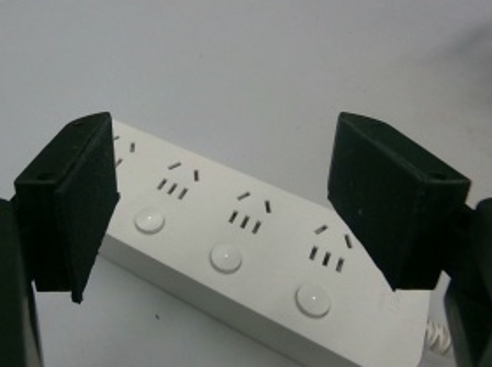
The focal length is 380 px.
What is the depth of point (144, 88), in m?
0.31
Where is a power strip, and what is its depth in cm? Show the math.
Location: (256, 254)
Edge pixels: (224, 322), (291, 195)
Size in pixels = √((291 − 224)² + (322 − 195)²) = 144 px
Physical size ≈ 7.2 cm
Distance = focal length × physical size ÷ size in pixels = 380 × 7.2 ÷ 144 = 19.0 cm
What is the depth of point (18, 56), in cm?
33.5
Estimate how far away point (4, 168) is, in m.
0.25
